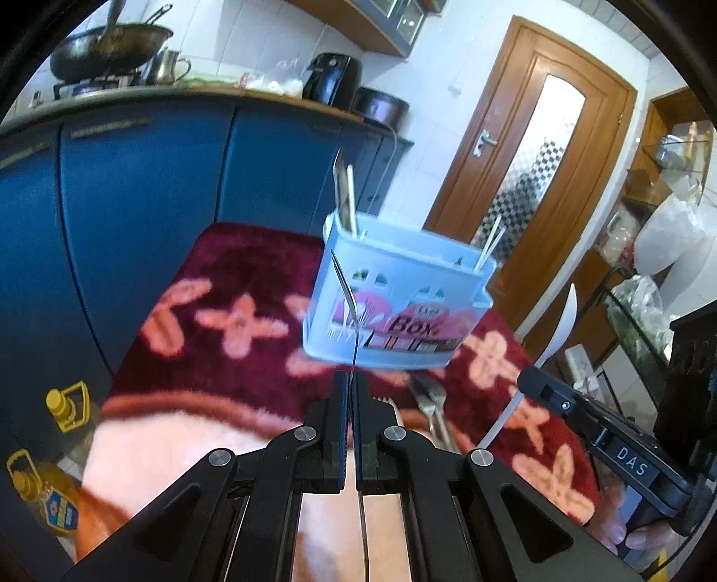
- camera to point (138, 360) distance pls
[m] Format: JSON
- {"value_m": 0.195}
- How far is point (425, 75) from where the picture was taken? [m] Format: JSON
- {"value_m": 1.157}
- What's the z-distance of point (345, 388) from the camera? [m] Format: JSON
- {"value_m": 0.105}
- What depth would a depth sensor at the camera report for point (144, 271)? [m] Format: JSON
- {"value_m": 0.480}
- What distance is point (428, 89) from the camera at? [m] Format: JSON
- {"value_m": 1.196}
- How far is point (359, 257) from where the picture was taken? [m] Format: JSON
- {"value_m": 0.222}
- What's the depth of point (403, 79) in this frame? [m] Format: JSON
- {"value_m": 1.218}
